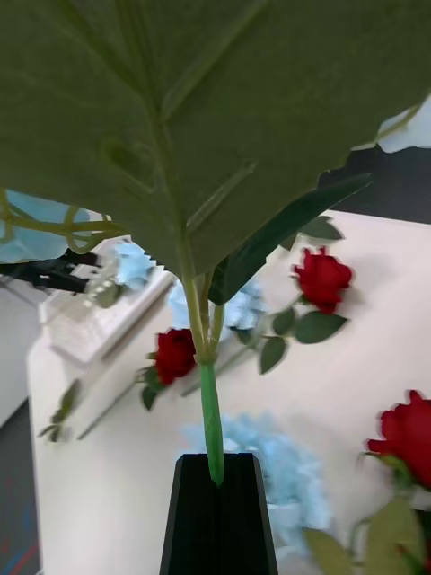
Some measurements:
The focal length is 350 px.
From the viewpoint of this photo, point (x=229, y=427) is 36.9 centimeters away.
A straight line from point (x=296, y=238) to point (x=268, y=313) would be 16.0 centimeters long.
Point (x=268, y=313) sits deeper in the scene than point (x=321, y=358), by 10.9 centimeters.
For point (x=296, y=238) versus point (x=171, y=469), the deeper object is point (x=296, y=238).
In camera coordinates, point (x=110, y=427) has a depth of 62.2 centimeters.
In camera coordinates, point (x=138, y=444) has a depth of 55.4 centimeters.
